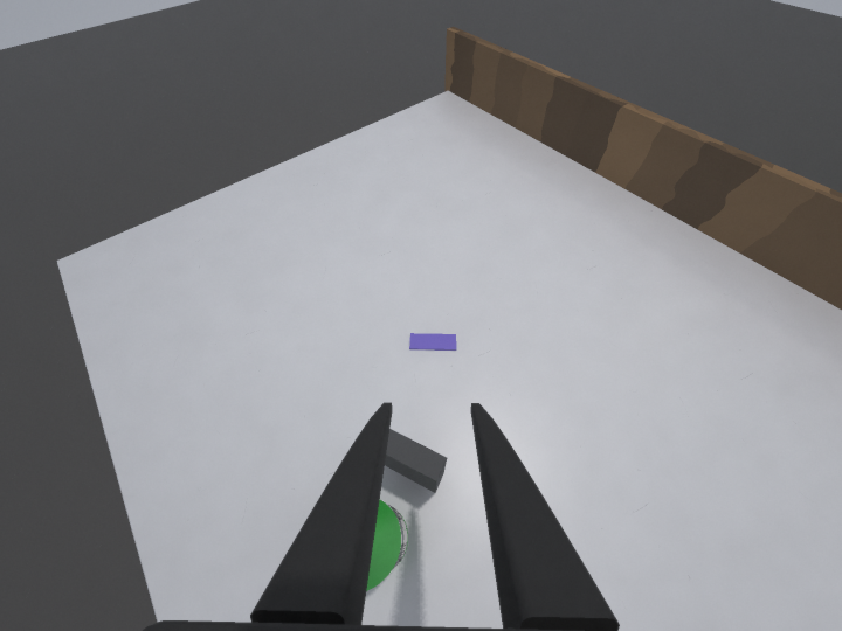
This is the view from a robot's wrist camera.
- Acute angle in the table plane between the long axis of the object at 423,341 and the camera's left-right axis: 2°
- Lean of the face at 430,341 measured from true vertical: 90°
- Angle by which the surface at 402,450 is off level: 0°
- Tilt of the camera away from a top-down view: 32°
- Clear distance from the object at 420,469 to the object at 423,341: 12.8 cm
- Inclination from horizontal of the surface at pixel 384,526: 60°
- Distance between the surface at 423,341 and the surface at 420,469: 19.9 cm
